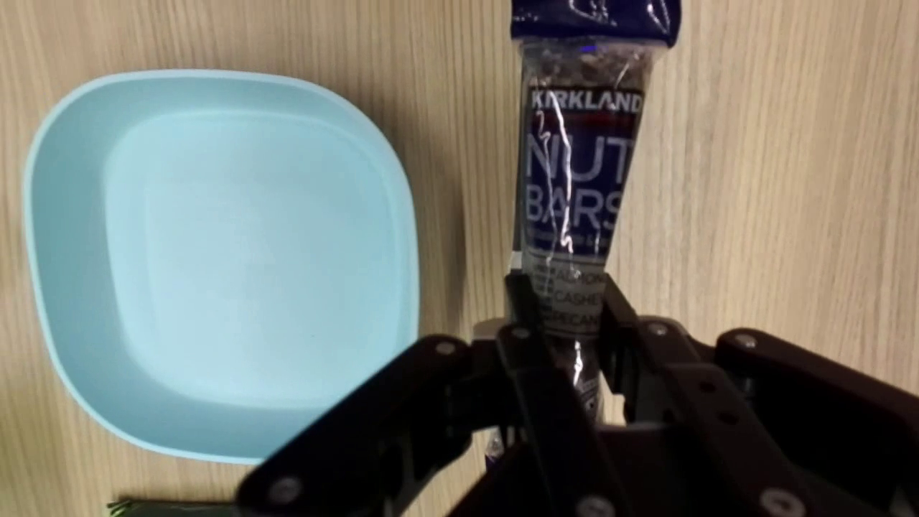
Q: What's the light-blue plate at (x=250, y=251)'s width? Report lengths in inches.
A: 7.0 in
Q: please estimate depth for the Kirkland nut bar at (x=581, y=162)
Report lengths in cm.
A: 13.5 cm
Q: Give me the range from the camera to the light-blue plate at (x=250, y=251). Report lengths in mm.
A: 271 mm
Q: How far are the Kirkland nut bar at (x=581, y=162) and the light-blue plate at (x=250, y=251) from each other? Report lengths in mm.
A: 197 mm
